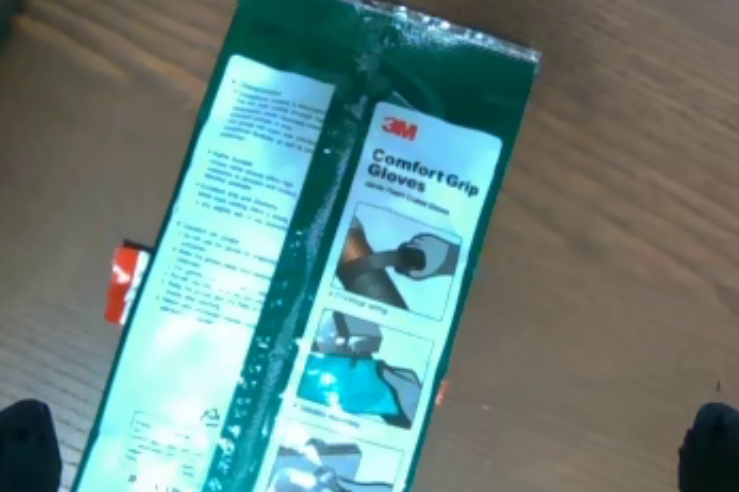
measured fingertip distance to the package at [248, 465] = 21 centimetres
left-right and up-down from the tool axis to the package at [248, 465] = left by 5 centimetres, then down by 15 centimetres
